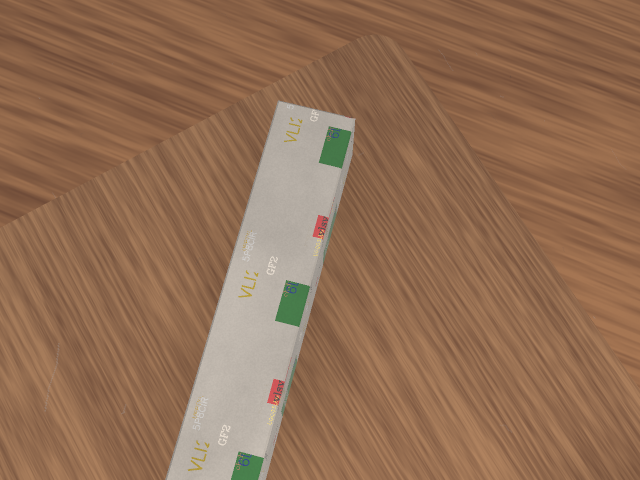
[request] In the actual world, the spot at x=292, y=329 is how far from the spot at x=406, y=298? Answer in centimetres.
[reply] 7.8
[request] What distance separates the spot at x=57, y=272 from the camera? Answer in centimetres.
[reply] 50.1
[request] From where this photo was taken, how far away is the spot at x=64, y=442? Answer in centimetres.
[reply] 47.4
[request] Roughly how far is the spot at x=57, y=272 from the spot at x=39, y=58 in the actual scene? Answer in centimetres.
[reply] 12.4
